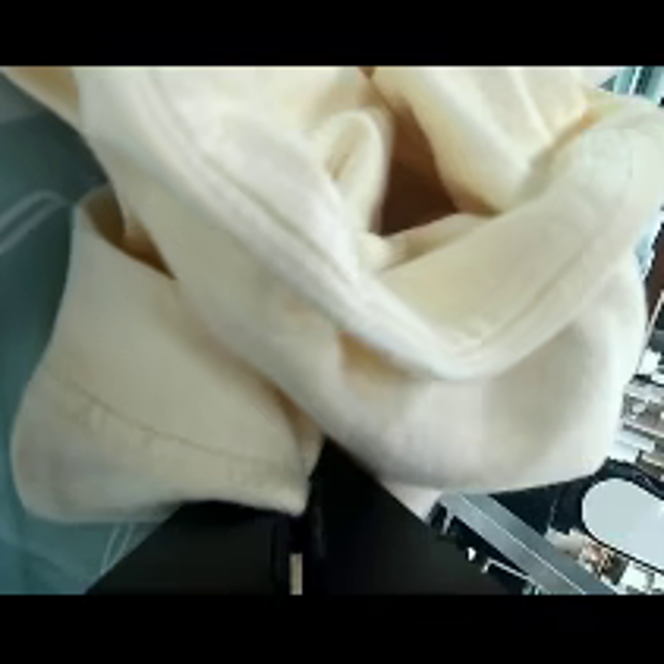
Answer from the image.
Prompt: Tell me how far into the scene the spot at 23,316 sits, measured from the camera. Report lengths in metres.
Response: 0.147m

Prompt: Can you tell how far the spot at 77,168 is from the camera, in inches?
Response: 5.7in

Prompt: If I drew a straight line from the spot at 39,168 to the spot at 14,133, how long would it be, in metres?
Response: 0.009m

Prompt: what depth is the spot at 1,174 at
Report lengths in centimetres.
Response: 13.1cm

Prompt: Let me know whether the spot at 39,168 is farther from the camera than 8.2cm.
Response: Yes

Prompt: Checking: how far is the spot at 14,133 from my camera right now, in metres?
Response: 0.131m

